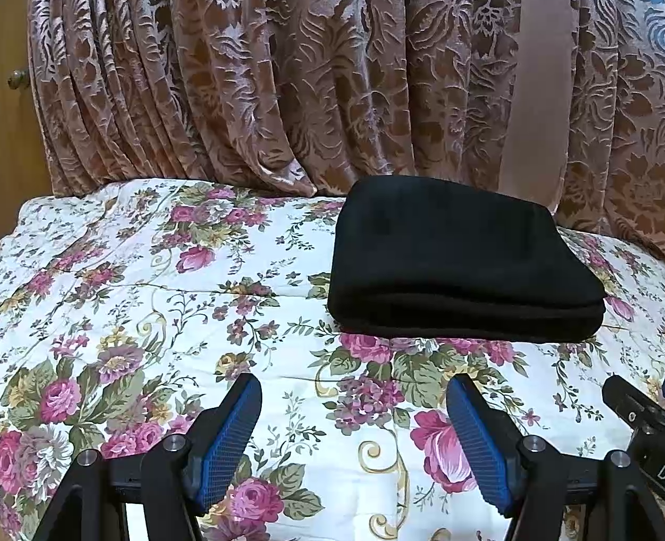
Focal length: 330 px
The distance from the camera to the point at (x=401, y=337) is 28.7 centimeters.
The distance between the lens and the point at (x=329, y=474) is 17.9 centimeters.
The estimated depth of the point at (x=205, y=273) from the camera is 36.9 centimeters.
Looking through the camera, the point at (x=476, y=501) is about 15.6 centimeters away.
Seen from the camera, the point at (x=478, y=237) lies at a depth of 32.3 centimeters.
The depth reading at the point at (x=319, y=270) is 36.8 centimeters.
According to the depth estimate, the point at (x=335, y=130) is 49.6 centimeters from the camera.
